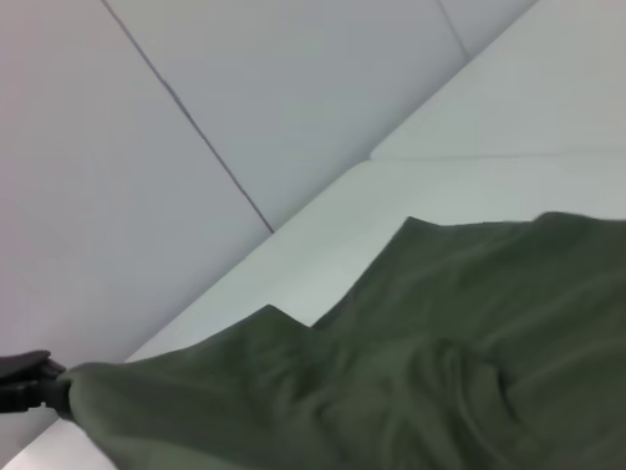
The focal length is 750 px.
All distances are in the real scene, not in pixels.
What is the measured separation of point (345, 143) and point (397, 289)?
1.500 feet

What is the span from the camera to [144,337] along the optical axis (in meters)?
0.941

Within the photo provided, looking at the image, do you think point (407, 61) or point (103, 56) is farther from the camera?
point (407, 61)

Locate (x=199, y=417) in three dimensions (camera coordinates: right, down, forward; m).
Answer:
(-0.084, 0.136, 0.565)

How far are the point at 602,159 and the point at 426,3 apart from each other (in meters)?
0.535

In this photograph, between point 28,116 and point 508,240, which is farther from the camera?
point 28,116

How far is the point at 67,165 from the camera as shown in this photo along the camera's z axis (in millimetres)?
881

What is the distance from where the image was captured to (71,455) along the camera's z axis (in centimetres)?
77.8

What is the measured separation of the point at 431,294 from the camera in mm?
581

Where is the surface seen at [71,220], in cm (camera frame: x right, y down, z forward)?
(-28.1, -1.7, 88.9)

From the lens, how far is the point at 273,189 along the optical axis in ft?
3.282

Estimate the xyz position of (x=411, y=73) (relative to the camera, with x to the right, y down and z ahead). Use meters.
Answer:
(0.141, -0.231, 1.080)

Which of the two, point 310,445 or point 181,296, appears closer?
point 310,445

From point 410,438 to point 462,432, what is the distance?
33 mm

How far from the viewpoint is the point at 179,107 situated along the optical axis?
0.933 metres

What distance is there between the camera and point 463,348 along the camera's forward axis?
499mm

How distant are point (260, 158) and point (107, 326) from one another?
0.285 m

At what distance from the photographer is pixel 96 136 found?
2.922 ft

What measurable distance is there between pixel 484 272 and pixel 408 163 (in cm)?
33.9

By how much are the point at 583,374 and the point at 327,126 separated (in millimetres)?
657

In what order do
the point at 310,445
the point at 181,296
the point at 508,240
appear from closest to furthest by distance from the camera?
the point at 310,445 < the point at 508,240 < the point at 181,296

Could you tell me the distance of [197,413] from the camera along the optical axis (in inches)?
22.38

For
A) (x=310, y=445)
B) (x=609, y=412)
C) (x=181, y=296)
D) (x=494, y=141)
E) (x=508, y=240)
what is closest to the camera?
(x=609, y=412)
